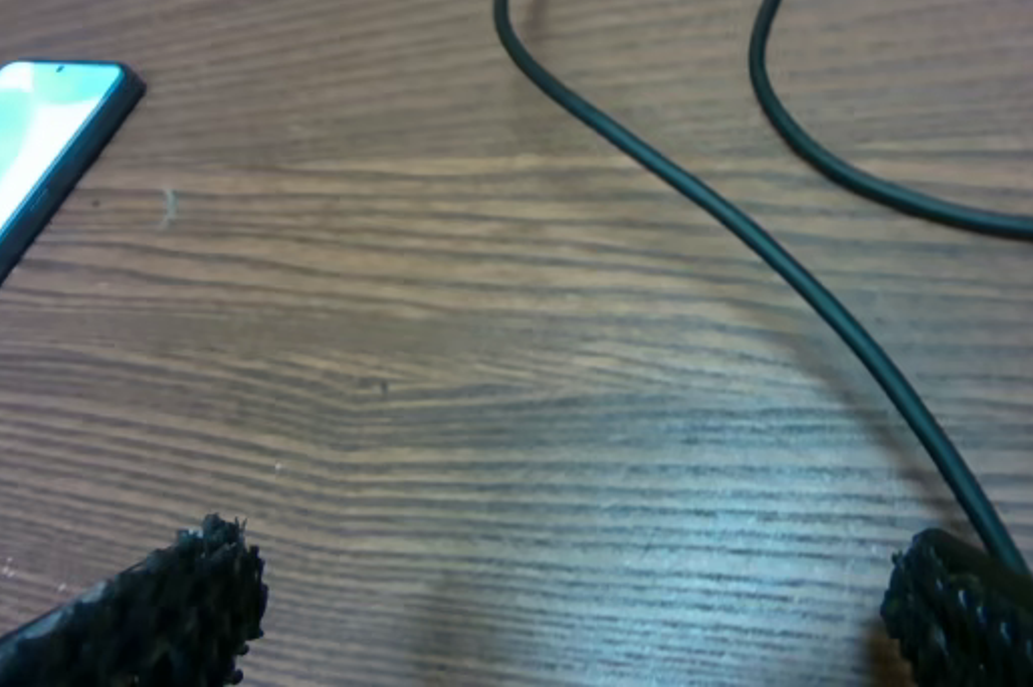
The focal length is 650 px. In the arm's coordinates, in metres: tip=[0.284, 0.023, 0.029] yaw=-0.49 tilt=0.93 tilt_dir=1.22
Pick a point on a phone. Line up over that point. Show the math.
Phone: at (37, 125)
Spot straight below the gripper: (629, 590)
Error right in the image ≈ -0.219 m
Error up in the image ≈ 0.163 m
Image right, in the arm's axes = (cos(yaw), sin(yaw)) = (cos(-0.49), sin(-0.49)) = (0.882, -0.471)
Image up, in the arm's axes = (-sin(yaw), cos(yaw)) = (0.471, 0.882)
Move = error right · image right + error up · image up = -0.219 · (0.882, -0.471) + 0.163 · (0.471, 0.882) = (-0.116, 0.247) m
Goal = tip + move = (0.284, 0.023) + (-0.116, 0.247) = (0.168, 0.270) m
Length of the move = √((-0.116)² + 0.247²) = 0.273 m
Already lined up (within 0.02 m)? 0.273 ≥ 0.02, so no
